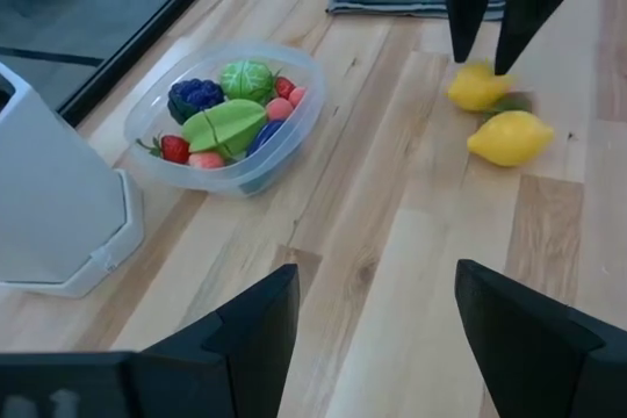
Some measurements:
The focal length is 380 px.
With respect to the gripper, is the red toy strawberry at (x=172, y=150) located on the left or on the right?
left
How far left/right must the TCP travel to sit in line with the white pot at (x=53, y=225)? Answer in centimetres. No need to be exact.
left 22 cm
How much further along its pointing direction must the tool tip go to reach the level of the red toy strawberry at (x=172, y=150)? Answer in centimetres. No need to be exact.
roughly 25 cm
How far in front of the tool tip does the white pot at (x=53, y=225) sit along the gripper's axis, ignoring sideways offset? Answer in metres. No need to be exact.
roughly 0.15 m
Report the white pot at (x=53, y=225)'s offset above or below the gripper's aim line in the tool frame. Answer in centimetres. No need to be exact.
down 4 cm
